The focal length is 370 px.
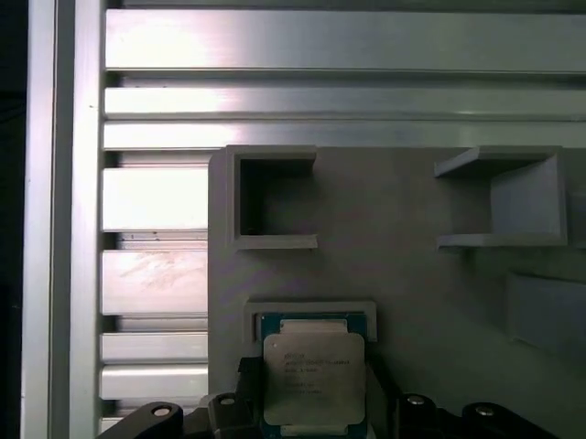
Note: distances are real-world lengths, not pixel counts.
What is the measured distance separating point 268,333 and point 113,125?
12.4 centimetres

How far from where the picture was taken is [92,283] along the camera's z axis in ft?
0.568

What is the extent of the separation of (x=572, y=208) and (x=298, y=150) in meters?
0.142

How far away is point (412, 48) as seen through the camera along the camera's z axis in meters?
0.181

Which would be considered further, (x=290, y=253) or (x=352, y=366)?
(x=290, y=253)

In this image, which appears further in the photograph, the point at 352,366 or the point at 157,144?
the point at 157,144

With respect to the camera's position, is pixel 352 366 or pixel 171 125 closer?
pixel 352 366

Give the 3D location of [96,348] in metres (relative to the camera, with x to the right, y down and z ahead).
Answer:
(-0.093, 0.060, 0.173)

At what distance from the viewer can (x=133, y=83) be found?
18.0 cm

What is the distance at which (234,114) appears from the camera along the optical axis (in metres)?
0.179

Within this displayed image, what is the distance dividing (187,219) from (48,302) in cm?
7.6

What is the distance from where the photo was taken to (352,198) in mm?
171

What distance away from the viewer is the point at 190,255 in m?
0.175

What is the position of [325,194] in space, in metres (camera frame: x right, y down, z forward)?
(0.016, -0.014, 0.171)

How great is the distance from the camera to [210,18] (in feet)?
0.586

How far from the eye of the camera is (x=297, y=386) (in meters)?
0.148

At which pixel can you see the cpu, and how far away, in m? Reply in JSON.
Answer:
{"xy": [314, 378], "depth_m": 0.148}

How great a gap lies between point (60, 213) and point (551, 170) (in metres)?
0.213
